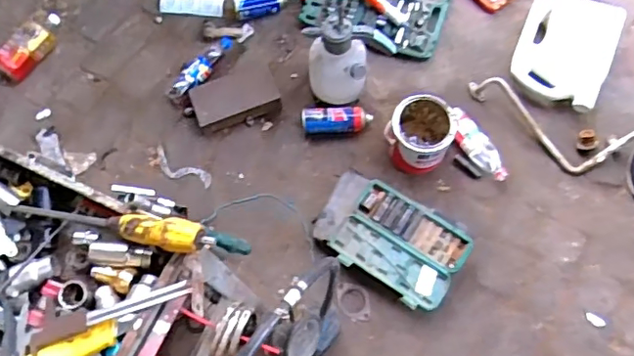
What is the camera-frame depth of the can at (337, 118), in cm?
143.0
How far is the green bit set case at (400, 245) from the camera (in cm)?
129.0
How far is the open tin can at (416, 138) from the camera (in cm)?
136.0
